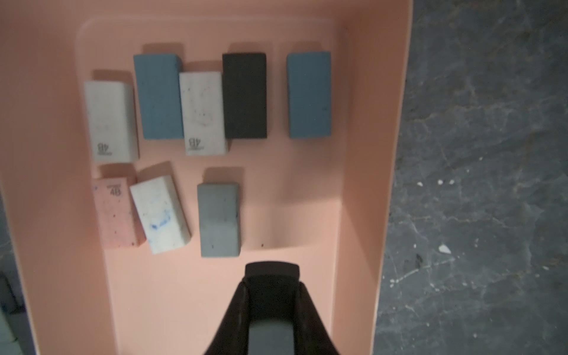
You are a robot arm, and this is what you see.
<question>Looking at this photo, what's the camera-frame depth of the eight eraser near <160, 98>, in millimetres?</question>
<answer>about 116 millimetres</answer>
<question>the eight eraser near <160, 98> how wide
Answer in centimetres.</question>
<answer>about 2.4 centimetres</answer>
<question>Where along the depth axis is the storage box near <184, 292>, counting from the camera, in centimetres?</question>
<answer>about 14.9 centimetres</answer>
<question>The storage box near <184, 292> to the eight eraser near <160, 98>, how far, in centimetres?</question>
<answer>about 12.7 centimetres</answer>
